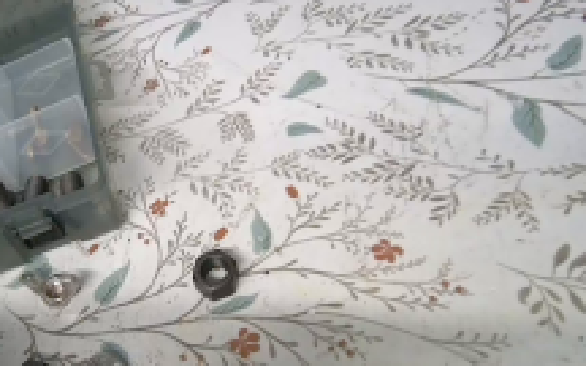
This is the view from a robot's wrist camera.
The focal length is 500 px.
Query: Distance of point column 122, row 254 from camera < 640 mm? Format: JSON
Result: {"answer": true}
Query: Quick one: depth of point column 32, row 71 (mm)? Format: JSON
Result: {"answer_mm": 336}
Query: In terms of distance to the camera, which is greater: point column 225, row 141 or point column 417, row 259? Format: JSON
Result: {"answer": "point column 225, row 141"}
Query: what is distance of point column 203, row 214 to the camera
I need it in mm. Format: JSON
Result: {"answer_mm": 320}
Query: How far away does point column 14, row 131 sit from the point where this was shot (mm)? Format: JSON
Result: {"answer_mm": 298}
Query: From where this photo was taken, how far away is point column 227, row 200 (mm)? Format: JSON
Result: {"answer_mm": 325}
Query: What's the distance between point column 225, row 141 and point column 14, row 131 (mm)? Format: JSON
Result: {"answer_mm": 143}
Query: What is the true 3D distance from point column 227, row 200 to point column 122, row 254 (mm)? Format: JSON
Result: {"answer_mm": 75}
